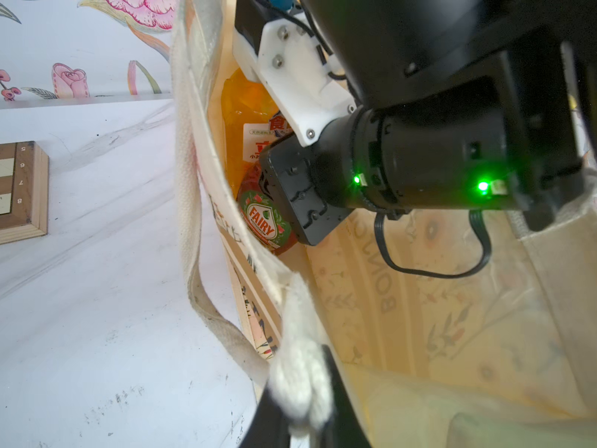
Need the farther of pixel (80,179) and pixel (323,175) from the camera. pixel (80,179)
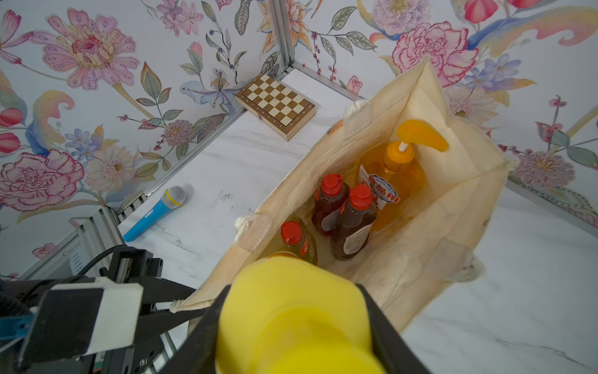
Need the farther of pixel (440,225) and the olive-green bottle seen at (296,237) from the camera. the olive-green bottle seen at (296,237)
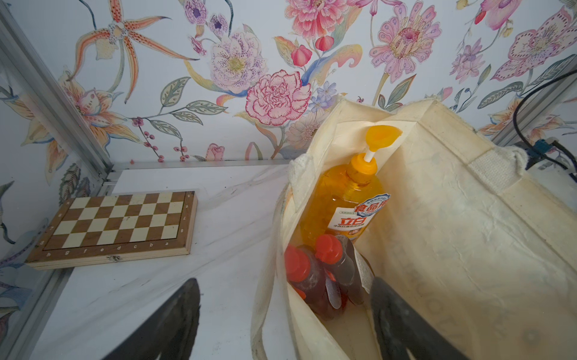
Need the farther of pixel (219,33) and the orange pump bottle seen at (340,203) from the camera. pixel (219,33)
